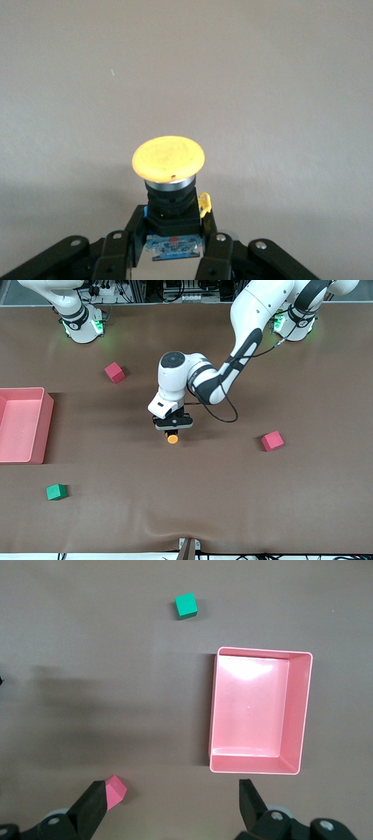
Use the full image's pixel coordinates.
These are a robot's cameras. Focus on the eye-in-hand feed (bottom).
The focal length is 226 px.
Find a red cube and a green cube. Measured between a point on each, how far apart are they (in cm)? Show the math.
Red cube: pixel (114, 788), depth ≈ 61.6 cm
Green cube: pixel (186, 606), depth ≈ 58.1 cm
Difference in the image plane ≈ 52.3 cm
Depth difference = 61.6 - 58.1 = 3.5 cm
Straight-line distance = sqrt(difference in the image plane^2 + depth difference^2) = sqrt(52.3^2 + 3.5^2) = 52.4 cm
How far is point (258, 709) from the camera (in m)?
0.67
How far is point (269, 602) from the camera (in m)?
0.64
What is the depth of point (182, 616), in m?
0.60
